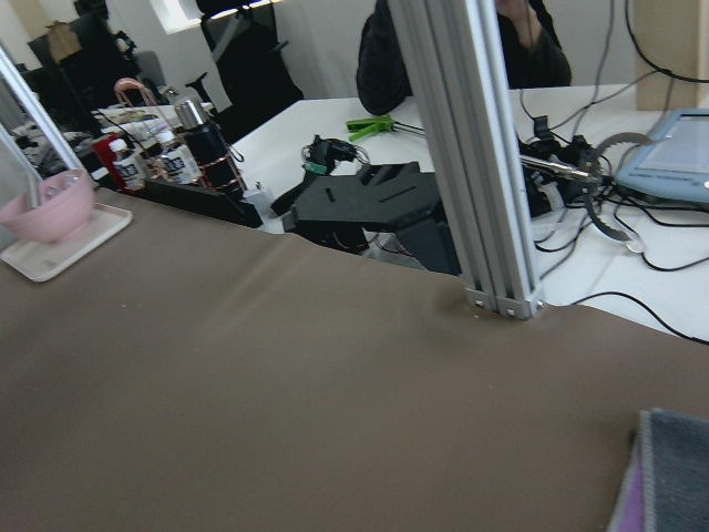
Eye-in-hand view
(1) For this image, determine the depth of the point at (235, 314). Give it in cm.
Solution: 64.8 centimeters.
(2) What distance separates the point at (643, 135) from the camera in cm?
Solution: 77.4 centimeters.
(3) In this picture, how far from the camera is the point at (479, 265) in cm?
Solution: 46.2 centimeters.
